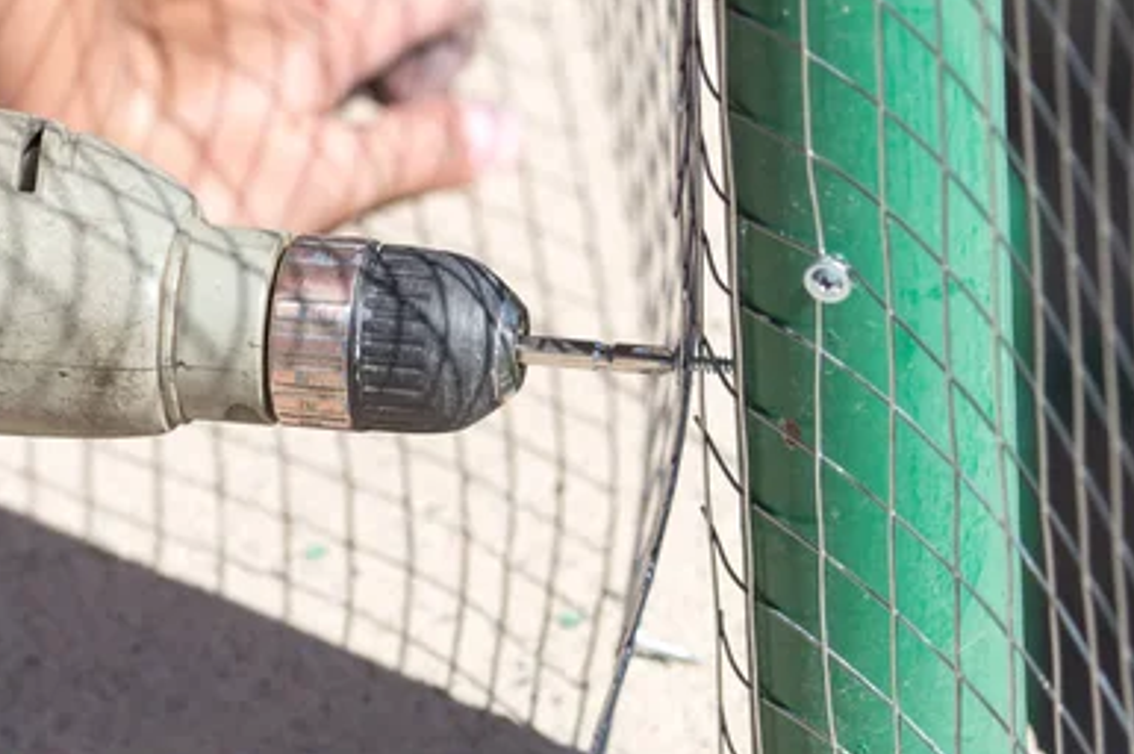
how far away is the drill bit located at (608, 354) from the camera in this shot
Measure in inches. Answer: 33.1in.
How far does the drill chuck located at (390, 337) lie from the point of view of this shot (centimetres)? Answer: 81.0cm.
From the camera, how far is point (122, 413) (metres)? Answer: 0.831m.
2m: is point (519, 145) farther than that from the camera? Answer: No.
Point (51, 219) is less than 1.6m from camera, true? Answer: Yes.
